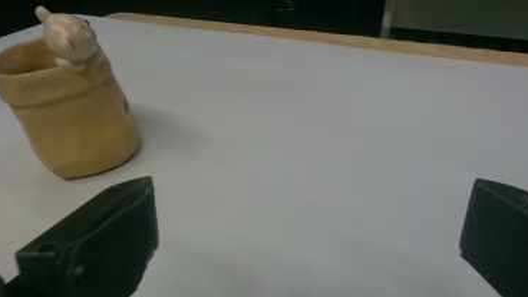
> What's the span of the tan pot along its longest direction?
Roughly 10.7 cm.
> would the tan pot be more than 20 cm across
Return a boolean.
false
> What's the z-distance of the tan pot from the camera?
About 19.3 cm.
